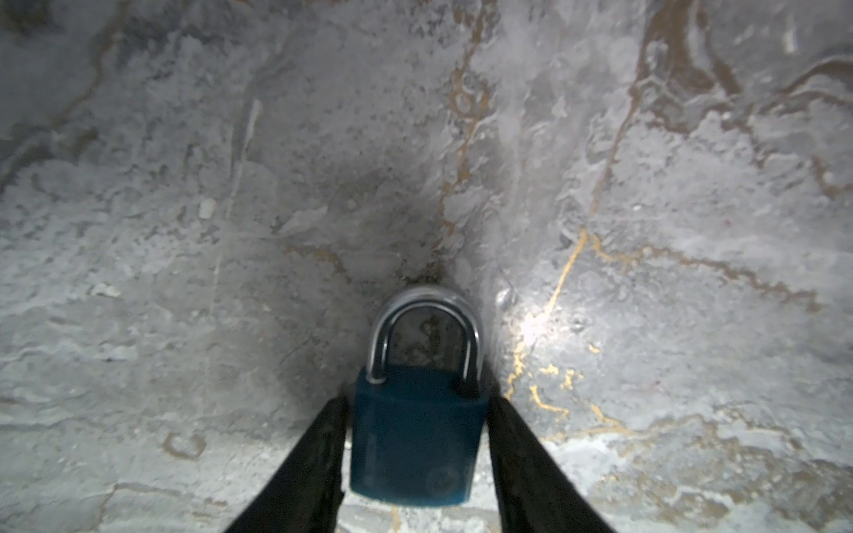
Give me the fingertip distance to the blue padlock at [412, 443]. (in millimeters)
13
